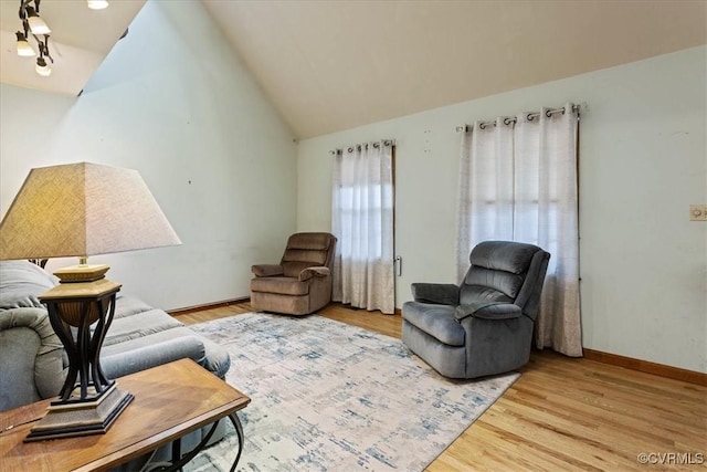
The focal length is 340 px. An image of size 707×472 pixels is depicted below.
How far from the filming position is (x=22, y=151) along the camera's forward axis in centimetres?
324

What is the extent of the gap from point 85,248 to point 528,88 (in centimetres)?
363

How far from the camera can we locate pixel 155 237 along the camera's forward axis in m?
1.04

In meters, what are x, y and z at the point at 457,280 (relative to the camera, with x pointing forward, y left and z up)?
(3.64, -1.11, -0.47)

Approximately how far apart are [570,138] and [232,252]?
13.6 feet

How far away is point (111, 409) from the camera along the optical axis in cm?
105

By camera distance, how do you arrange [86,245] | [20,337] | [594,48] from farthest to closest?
1. [594,48]
2. [20,337]
3. [86,245]

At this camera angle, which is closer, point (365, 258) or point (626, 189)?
point (626, 189)

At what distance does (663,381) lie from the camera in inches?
98.4

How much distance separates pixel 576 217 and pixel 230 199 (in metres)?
4.05

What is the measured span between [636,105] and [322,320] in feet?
11.7

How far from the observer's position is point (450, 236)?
12.4ft

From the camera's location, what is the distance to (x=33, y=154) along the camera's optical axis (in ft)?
10.8

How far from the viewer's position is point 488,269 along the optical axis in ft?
10.0

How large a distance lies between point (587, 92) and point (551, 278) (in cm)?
163

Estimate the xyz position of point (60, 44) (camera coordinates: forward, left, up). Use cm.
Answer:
(252, 217, 141)

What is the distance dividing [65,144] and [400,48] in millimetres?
3540

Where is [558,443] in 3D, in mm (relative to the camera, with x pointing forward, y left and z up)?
(1801, -1083, -1097)

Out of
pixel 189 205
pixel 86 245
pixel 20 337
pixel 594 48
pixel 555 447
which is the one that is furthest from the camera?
pixel 189 205

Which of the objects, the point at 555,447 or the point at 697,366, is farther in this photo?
the point at 697,366

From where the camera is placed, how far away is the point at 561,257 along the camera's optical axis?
9.74ft

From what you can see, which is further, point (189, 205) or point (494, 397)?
point (189, 205)

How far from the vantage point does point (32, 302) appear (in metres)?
1.38
